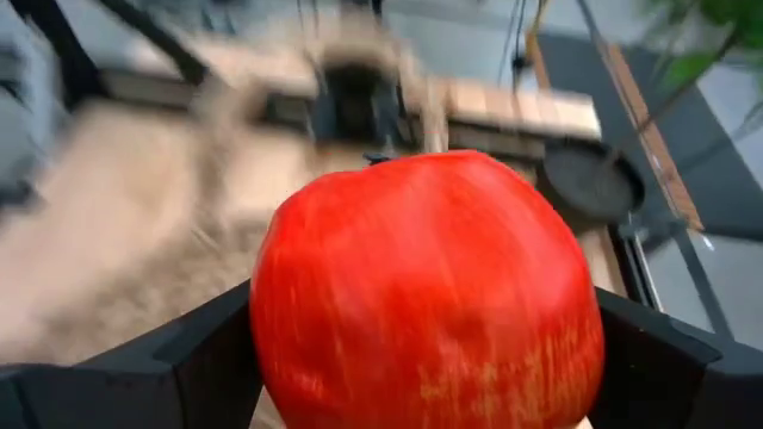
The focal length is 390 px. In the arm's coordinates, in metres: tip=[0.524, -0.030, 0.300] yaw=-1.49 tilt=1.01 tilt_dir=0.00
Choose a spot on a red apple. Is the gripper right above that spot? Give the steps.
Red apple: at (423, 292)
Going straight down, the gripper lands at: (416, 281)
Gap right in the image ~ -0.007 m
Gap up in the image ~ -0.021 m
Image right, in the arm's axes = (cos(yaw), sin(yaw)) = (cos(-1.49), sin(-1.49)) = (0.081, -0.997)
Image up, in the arm's axes = (-sin(yaw), cos(yaw)) = (0.997, 0.081)
Move = gap right * image right + gap up * image up = -0.007 * (0.081, -0.997) + (-0.021) * (0.997, 0.081) = (-0.022, 0.005) m
Target = tip + move = (0.524, -0.030) + (-0.022, 0.005) = (0.502, -0.025) m
Length of the move = sqrt((-0.022)**2 + 0.005**2) = 0.023 m
Lined up (within 0.02 m)? 0.023 >= 0.02, so no
